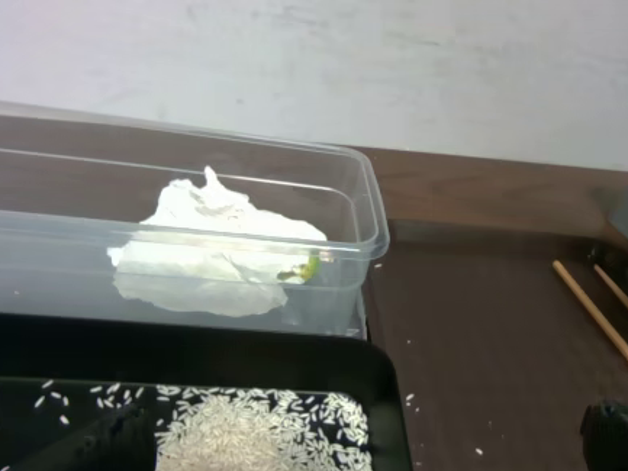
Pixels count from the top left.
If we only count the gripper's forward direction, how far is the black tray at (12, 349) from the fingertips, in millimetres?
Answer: About 133 millimetres
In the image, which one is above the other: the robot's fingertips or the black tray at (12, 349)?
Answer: The black tray at (12, 349)
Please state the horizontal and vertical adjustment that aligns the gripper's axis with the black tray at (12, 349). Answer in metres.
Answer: 0.190 metres left, then 0.081 metres down
